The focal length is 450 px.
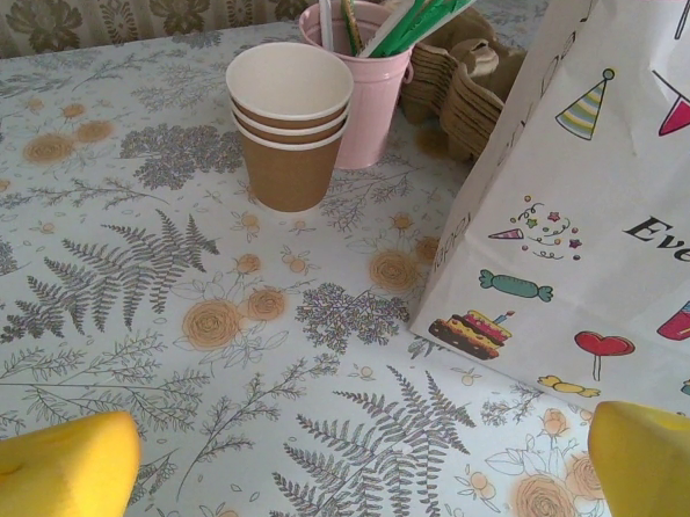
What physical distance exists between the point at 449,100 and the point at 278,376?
0.281 m

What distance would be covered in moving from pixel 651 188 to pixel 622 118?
0.104 feet

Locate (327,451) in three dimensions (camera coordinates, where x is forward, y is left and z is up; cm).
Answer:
(28.5, 1.1, -12.3)

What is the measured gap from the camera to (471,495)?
27.8 cm

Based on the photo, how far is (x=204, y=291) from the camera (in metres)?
0.343

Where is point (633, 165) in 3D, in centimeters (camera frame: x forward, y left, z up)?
(17.4, -11.3, 3.7)

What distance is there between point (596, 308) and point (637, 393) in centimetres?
8.7

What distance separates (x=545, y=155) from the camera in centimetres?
19.3

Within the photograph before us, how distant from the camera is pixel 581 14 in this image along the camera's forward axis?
0.557 feet

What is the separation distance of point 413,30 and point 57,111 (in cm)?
34.6

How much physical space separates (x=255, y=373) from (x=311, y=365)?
39 millimetres

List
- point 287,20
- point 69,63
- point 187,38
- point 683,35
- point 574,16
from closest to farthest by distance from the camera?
point 683,35 → point 574,16 → point 69,63 → point 187,38 → point 287,20

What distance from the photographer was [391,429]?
11.71 inches

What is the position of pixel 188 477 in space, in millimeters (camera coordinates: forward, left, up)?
(269, 94, -131)

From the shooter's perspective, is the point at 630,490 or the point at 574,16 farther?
the point at 574,16

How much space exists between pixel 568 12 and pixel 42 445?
9.10 inches

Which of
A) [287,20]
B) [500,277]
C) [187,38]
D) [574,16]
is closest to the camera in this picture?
[574,16]

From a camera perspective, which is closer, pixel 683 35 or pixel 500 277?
pixel 683 35

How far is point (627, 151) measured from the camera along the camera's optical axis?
17.2cm

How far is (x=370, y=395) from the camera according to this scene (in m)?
0.309

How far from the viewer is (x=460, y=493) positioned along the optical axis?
0.279 meters

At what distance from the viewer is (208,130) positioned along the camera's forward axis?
44.8 cm

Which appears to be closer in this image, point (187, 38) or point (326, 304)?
point (326, 304)
